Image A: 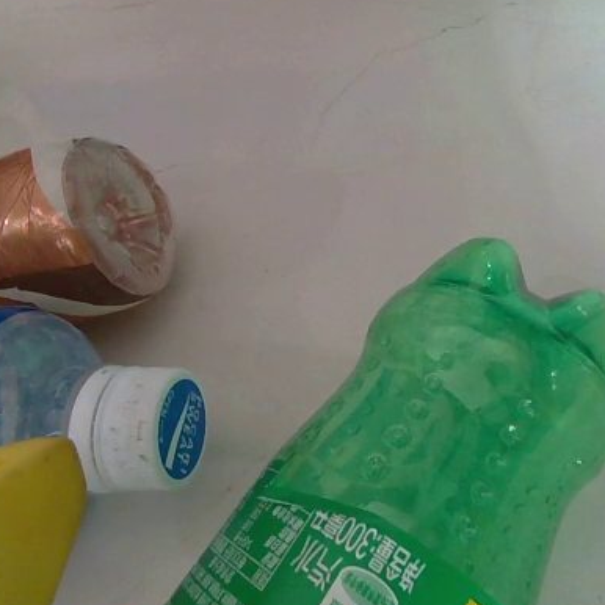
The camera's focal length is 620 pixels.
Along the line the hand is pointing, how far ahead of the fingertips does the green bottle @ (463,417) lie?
0.8 inches.
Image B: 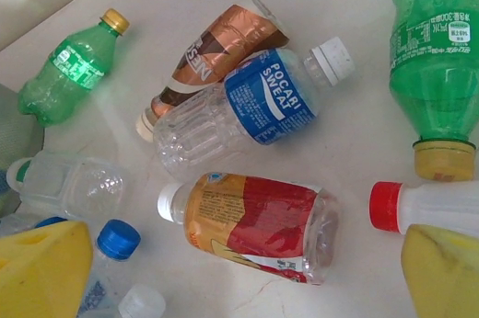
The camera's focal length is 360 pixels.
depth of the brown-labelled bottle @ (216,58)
11.6 inches.
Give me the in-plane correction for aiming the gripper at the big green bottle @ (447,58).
Right by 4.4 inches / up by 0.4 inches.
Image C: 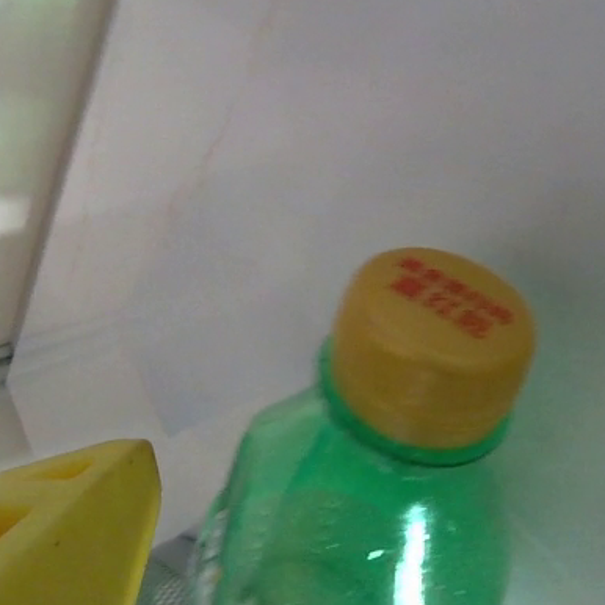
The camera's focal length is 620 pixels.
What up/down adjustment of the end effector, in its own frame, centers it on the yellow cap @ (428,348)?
Up by 0.9 inches.
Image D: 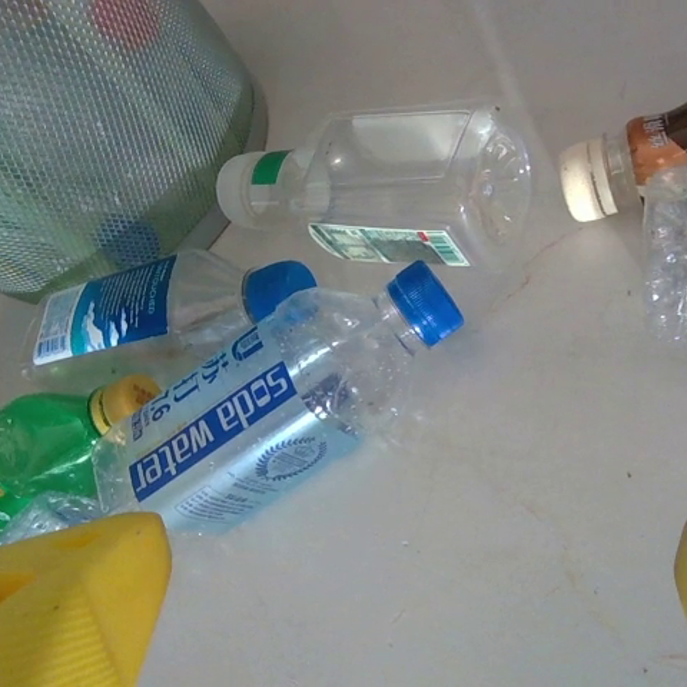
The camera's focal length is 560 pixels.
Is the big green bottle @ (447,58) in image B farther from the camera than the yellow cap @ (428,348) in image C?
Yes.
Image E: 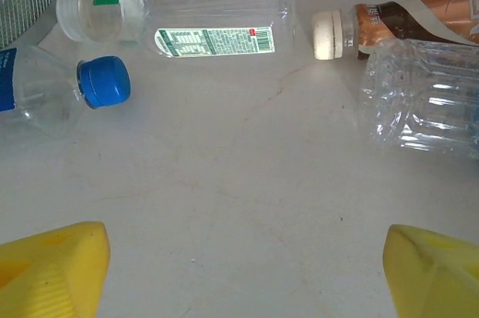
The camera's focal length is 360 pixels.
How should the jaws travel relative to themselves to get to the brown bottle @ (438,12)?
Right by 4.5 inches / up by 1.2 inches / forward by 5.9 inches.
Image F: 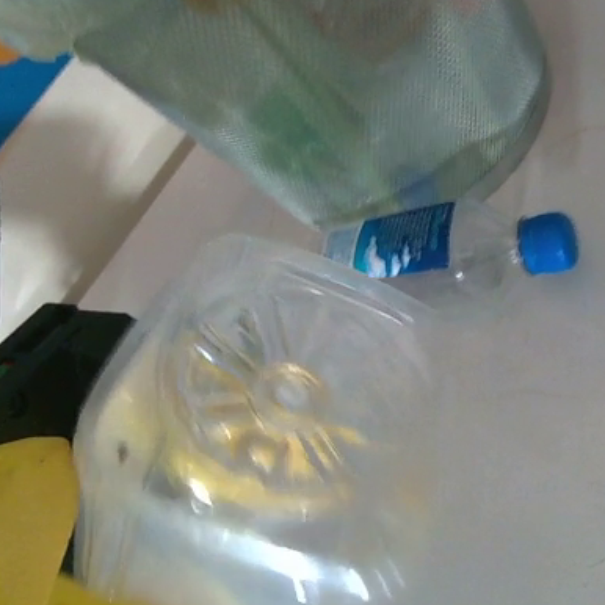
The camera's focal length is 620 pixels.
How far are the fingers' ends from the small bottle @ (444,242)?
9.0 inches.
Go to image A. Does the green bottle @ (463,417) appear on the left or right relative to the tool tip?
Right.
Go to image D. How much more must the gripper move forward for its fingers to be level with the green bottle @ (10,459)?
5.0 inches.
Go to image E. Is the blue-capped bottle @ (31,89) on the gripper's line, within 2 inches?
No.
